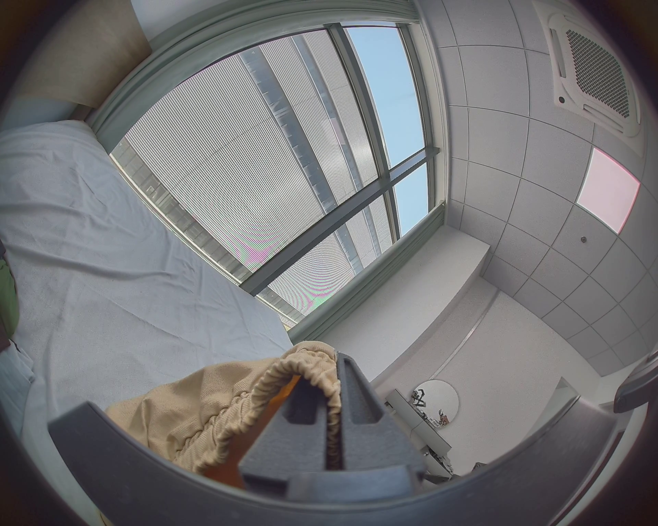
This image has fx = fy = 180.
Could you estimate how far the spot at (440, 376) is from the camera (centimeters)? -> 183.4 cm
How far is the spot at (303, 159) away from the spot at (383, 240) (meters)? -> 1.307 m
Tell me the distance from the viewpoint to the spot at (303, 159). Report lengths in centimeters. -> 117.1 cm
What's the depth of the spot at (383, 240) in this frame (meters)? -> 2.053 m
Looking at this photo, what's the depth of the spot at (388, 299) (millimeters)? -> 2095 mm
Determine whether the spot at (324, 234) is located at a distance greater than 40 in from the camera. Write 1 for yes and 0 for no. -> 1
